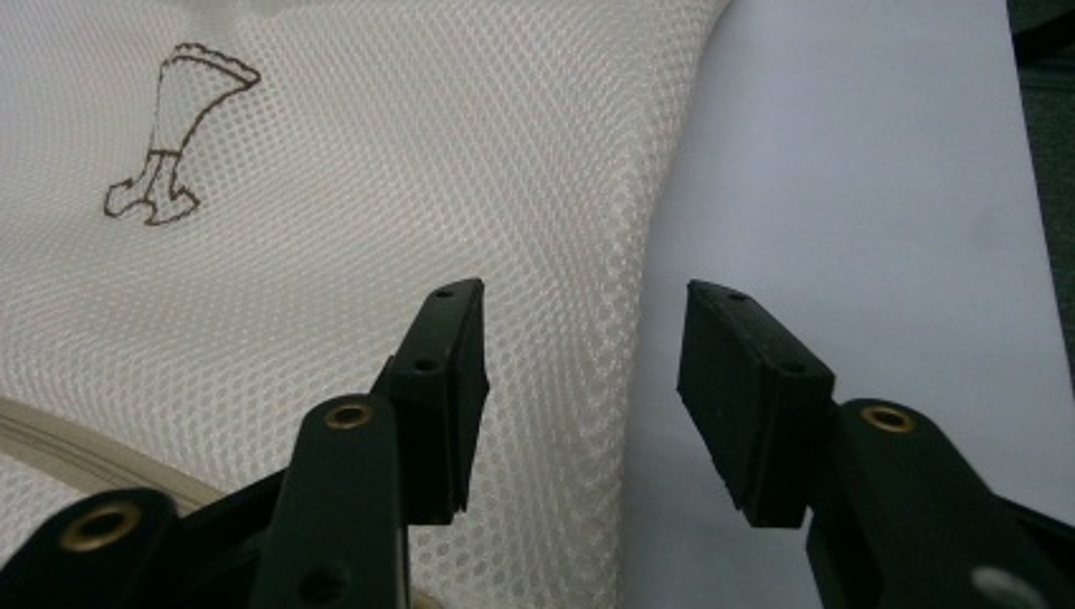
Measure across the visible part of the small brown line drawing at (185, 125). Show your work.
True size: about 6.7 cm
Opposite edges: (147, 204), (219, 55)
Apparent size = sqrt((219 - 147)^2 + (204 - 55)^2) = 165 px
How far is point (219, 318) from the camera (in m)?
0.170
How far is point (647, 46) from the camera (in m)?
0.169
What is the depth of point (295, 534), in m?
0.051
